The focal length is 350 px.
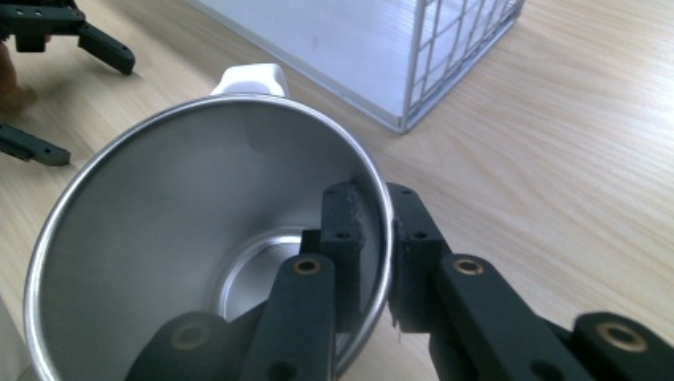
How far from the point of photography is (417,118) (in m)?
0.23

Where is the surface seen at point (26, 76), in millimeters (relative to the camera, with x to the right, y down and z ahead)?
(-270, -98, 299)

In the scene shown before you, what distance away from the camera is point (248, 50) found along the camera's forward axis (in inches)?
11.49

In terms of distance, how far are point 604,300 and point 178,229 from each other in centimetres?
20.8

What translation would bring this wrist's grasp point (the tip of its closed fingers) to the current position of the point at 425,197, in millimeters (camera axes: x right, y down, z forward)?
(45, -2, 98)

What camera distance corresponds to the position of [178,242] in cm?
14.6

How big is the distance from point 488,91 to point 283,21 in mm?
171

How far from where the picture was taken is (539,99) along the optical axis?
0.24 metres

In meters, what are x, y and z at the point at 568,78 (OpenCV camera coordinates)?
(0.168, -0.081, 0.249)

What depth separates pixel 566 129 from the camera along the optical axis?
0.23 metres

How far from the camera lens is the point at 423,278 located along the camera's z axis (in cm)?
7.7

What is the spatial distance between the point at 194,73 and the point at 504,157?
24.4cm

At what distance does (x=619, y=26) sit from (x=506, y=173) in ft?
0.58

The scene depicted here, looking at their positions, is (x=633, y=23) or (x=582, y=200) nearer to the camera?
(x=582, y=200)

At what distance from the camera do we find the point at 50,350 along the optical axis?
82 mm

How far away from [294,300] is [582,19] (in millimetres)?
339

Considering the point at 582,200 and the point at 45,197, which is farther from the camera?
the point at 45,197

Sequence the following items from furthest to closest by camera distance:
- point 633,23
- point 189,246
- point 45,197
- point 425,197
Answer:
point 633,23
point 45,197
point 425,197
point 189,246

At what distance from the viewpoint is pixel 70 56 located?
30.8 cm

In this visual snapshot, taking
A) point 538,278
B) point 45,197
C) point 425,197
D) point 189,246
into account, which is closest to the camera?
point 189,246

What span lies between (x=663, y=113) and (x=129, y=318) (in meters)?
0.32

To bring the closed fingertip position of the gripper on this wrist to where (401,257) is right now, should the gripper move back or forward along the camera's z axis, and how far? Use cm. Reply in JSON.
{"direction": "back", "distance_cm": 3.3}

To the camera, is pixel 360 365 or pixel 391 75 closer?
pixel 360 365

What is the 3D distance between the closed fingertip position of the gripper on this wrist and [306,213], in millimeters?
62

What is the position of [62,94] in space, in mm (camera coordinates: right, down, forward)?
(-226, -79, 283)

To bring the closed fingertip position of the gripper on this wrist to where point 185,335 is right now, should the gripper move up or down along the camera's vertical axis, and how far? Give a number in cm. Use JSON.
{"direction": "down", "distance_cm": 1.7}

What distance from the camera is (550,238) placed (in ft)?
0.63
